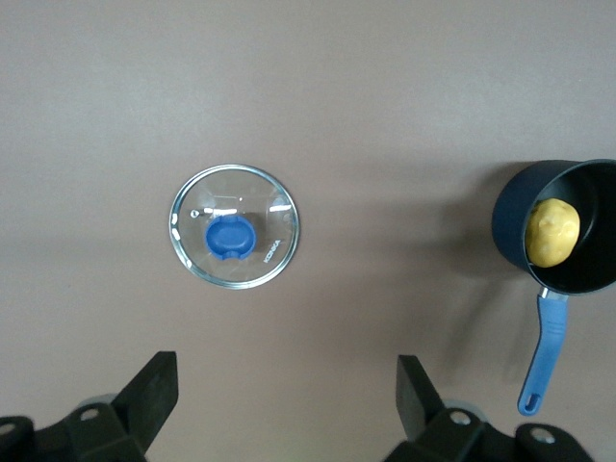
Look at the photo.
**Question:** Need depth of pixel (109, 410) from the camera. Answer in cm.
**Answer:** 10.6

**Question:** Looking at this photo, would you say pixel (290, 96) is nearer to the camera than pixel (349, 432)?
**Answer:** yes

**Question:** Where along the depth axis is pixel (469, 174), counting from the camera? Answer in cm.
**Answer:** 50.6

**Question:** Range to pixel (197, 157)? Answer in cm.
**Answer:** 48.1

